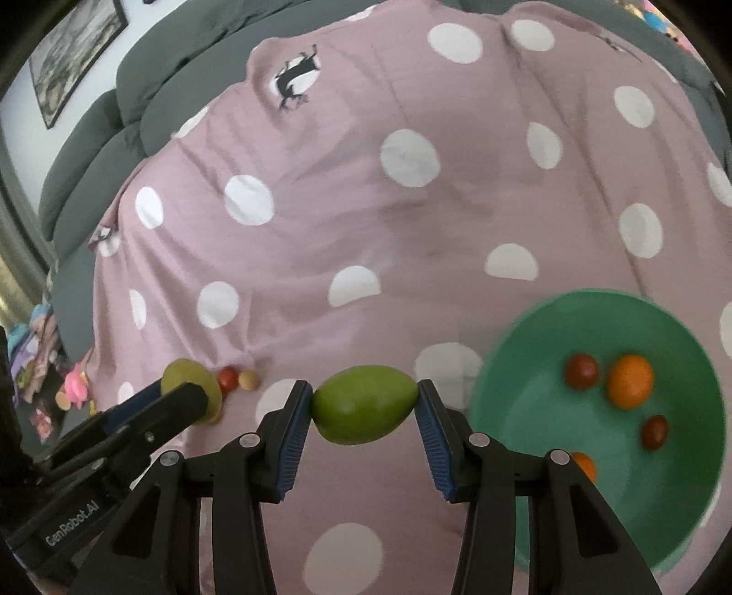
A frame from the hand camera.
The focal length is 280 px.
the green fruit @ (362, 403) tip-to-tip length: 44 millimeters
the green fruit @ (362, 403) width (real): 31 millimeters
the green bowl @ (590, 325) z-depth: 175 millimeters
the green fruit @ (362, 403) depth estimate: 102 millimeters
